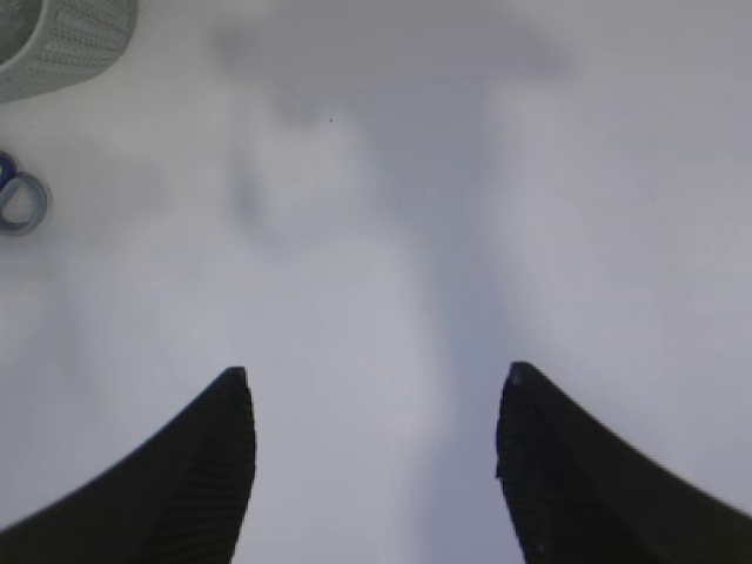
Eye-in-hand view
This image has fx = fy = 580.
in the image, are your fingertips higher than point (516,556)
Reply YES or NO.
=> YES
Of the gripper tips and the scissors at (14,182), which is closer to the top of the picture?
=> the scissors at (14,182)
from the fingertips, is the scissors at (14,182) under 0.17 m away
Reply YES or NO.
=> NO
